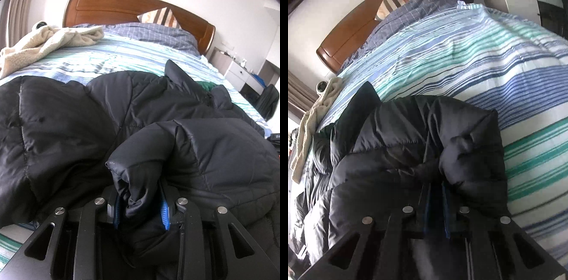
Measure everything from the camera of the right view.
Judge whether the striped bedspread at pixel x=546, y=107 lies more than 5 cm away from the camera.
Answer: yes
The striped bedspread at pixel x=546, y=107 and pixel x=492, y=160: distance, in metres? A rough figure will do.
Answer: roughly 0.08 m
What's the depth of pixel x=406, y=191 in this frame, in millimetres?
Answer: roughly 100 mm
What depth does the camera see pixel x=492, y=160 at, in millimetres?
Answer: roughly 78 mm
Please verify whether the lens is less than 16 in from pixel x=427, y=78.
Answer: yes
